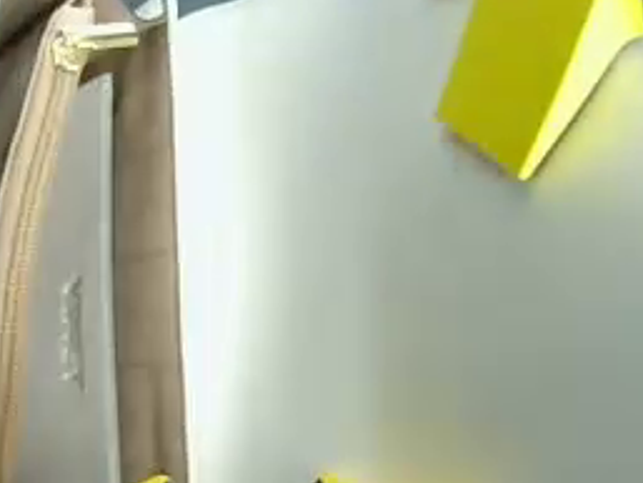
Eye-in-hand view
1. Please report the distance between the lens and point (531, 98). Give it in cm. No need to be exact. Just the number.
8
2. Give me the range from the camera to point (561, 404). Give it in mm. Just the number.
76
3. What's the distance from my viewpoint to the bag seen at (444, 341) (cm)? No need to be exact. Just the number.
9
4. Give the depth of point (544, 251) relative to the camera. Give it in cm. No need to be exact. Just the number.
8
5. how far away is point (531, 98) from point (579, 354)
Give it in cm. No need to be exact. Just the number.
4
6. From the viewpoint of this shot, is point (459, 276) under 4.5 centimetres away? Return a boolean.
false
